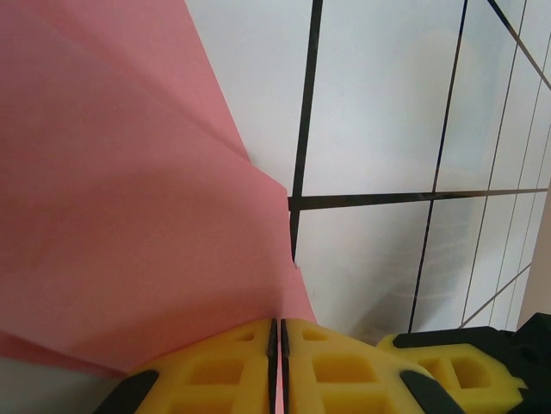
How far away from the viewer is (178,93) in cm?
6.5

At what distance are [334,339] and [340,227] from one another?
0.044 m

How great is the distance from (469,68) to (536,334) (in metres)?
0.124

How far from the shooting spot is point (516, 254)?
36.4 centimetres

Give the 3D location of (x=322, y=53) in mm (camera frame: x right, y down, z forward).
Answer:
(13, -42, 92)

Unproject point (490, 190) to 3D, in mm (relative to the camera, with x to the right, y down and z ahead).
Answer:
(153, -13, 238)

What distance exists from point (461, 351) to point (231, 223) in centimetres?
9.8

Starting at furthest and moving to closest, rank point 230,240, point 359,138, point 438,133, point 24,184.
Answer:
point 438,133 → point 359,138 → point 230,240 → point 24,184

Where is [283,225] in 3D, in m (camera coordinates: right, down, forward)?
(0.003, 0.004, 0.090)

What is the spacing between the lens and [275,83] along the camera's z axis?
0.269ft

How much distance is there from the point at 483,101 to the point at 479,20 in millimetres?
45

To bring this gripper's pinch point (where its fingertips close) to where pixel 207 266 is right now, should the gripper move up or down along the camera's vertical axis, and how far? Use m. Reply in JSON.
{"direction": "up", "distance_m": 0.022}

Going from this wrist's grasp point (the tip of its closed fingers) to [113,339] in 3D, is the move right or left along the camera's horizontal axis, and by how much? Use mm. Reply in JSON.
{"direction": "left", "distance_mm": 31}

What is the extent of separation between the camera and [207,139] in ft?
0.228

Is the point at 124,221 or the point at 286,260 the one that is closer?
the point at 124,221

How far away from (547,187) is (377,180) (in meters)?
0.446

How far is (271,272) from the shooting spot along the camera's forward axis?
90 millimetres

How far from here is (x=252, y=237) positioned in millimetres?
83

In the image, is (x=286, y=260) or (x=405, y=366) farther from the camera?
(x=286, y=260)

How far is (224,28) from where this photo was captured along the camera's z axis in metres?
0.070

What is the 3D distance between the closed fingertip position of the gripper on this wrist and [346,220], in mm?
44

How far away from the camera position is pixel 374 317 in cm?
14.4

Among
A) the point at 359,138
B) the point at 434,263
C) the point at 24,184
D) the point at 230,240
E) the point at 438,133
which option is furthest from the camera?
the point at 434,263

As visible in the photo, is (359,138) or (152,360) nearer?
(152,360)

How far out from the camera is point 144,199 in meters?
0.062

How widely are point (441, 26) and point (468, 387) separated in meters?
0.138

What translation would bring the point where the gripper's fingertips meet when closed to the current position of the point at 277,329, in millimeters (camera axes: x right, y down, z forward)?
(0, -1, 0)
